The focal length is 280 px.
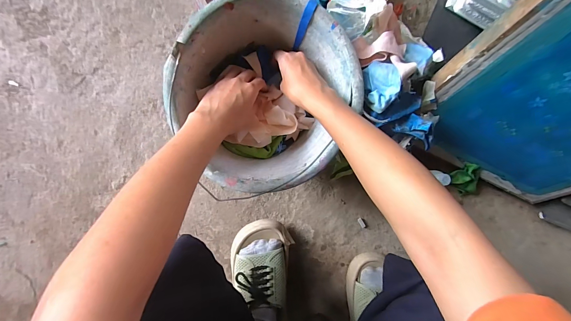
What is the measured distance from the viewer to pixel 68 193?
48.4cm

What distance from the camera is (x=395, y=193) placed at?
25.1cm

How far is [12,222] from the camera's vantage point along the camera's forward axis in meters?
0.471

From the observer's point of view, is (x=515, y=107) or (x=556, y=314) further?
(x=515, y=107)

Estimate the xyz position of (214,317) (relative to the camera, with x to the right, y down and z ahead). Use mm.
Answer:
(-95, 209, 369)

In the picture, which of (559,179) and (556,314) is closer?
(556,314)

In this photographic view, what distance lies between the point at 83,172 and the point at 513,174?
768 mm

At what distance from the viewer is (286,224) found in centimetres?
53.5

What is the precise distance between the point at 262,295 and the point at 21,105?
0.512 metres

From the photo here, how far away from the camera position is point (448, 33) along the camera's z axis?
1.671ft

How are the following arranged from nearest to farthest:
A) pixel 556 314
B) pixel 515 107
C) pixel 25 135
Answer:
1. pixel 556 314
2. pixel 515 107
3. pixel 25 135

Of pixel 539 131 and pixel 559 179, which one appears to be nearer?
pixel 539 131

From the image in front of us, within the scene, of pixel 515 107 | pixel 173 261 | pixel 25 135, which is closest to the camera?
pixel 173 261

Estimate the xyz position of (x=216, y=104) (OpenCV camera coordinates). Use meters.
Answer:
(-0.084, -0.069, 0.339)

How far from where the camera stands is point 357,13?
404mm

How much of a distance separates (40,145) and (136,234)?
425 millimetres

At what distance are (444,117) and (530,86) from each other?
4.17 inches

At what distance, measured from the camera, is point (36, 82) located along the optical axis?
1.506 feet

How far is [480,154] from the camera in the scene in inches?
19.00

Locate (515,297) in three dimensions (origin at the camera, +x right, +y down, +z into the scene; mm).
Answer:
(146, 87, 176)

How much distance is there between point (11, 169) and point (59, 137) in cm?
9.5

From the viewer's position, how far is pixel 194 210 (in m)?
0.510

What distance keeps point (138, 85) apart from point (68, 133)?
14.3cm
